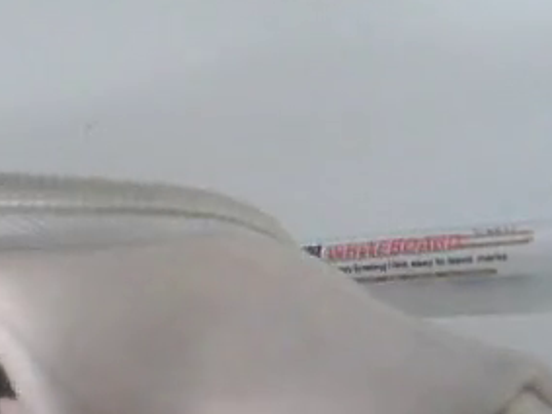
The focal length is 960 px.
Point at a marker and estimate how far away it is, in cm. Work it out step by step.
Position in the image: (504, 250)
Edge pixels: (450, 229), (453, 277)
Size in pixels = sqrt((453 - 450)^2 + (277 - 229)^2) = 48 px
Real size: about 1.5 cm
Depth = focal length * real size / size in pixels = 960 * 1.5 / 48 = 30.0 cm
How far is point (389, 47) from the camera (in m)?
0.350
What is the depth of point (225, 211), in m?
0.128
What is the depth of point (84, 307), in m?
0.125
